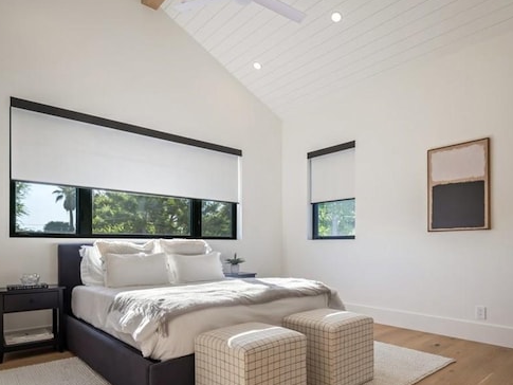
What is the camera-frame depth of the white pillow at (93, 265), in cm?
351.9
